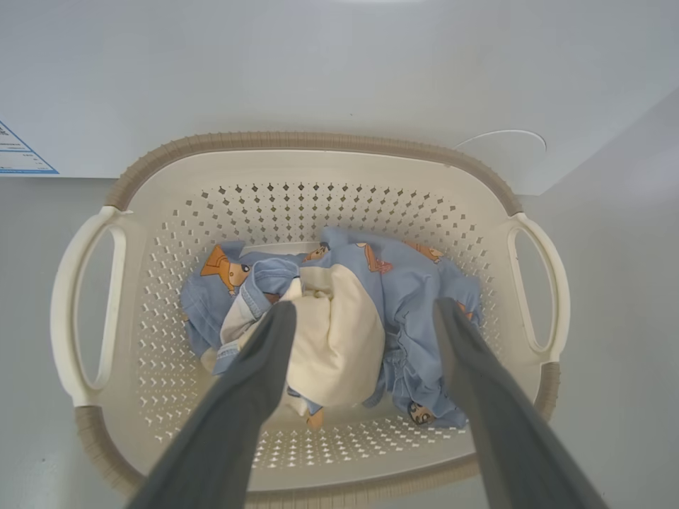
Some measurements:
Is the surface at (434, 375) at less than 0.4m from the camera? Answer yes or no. Yes.
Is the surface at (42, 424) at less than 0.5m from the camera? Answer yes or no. Yes.
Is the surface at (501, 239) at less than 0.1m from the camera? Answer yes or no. No.
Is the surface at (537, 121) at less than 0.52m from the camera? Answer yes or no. Yes.
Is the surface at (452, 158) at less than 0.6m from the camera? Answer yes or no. Yes.
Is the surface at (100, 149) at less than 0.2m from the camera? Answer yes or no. No.
